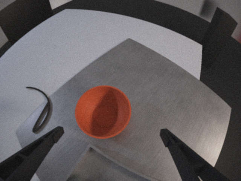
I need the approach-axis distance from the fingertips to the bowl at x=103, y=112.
Roughly 5.2 inches.
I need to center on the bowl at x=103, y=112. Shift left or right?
Left.
